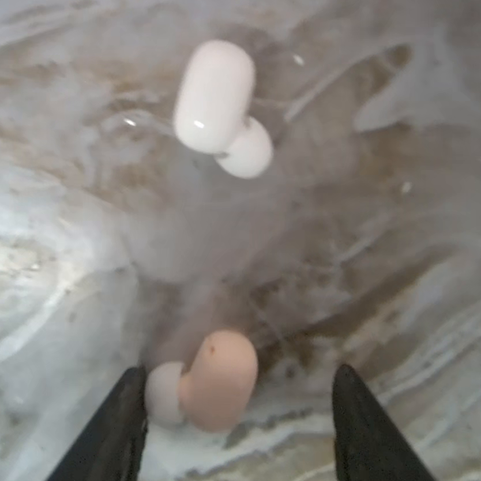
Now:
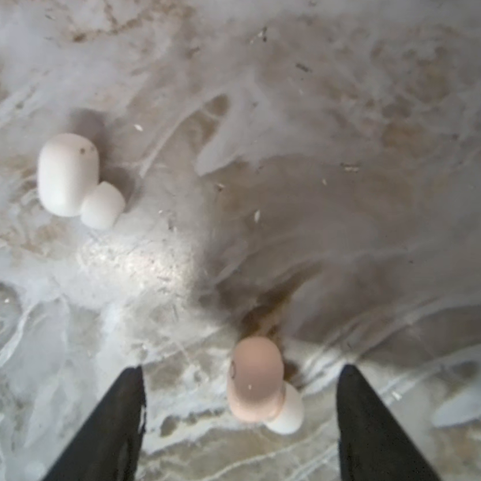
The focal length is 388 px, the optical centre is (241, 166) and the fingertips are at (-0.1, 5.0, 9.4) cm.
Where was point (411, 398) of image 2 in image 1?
out of view
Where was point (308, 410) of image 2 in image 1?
[402, 406]
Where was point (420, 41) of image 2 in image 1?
out of view
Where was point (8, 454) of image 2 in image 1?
out of view
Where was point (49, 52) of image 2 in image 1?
out of view
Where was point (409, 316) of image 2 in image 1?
out of view
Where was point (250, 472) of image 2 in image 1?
out of view
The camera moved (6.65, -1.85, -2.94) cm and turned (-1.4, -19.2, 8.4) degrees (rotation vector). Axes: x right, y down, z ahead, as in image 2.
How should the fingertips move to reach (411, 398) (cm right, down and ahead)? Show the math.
Match in image 1: out of view, so can't triangulate
Depth ~ 10.9 cm
Right of the camera ~ 4.8 cm
Down from the camera ~ 6.1 cm
From the fingertips = (right, down, depth) - fingertips = (4.8, 6.1, 10.9) - (-0.1, 5.0, 9.4) = (4.9, 1.1, 1.5) cm
Would closing now pinch that exact spot? maybe
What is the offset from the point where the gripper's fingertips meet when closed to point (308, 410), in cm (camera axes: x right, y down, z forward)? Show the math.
Match in image 1: (402, 406)
Lens distortion: small
Corrected for the turn = (402, 406) rotated by (1.4, 19.2, -8.4) degrees = (628, 409)
Disparity in x = 628 - 308 = 320 px
Pixels from centre = 628 - 241 = 387 px
Depth = (focal length * move right - pixels from centre * move ahead) / disparity = (388 * 6.65 - 387 * (-2.94)) / 320 = (2580.2 - (-1137.78)) / 320 = 3717.98 / 320 = 11.6 cm
Right of the camera ~ 2.0 cm
Down from the camera ~ 6.8 cm
From the fingertips = (right, down, depth) - fingertips = (2.0, 6.8, 11.6) - (-0.1, 5.0, 9.4) = (2.1, 1.8, 2.2) cm
Would closing now pinch that exact spot? no
